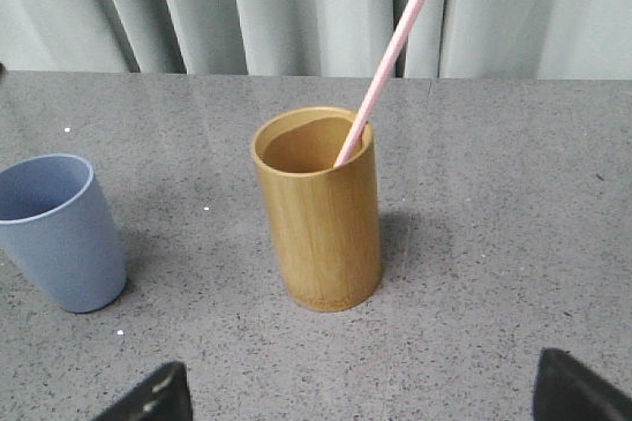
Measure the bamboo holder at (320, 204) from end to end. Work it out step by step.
Actual size ≈ 14.7 cm
Opposite edges: (310, 107), (324, 311)
Size in the image = √((324 − 310)² + (311 − 107)²) = 204 px
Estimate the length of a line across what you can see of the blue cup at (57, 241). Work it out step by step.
Actual size ≈ 11.9 cm
Opposite edges: (28, 159), (83, 312)
Size in the image = √((83 − 28)² + (312 − 159)²) = 163 px
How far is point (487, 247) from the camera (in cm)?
46.7
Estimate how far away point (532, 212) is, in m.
0.495
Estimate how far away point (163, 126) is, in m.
0.640
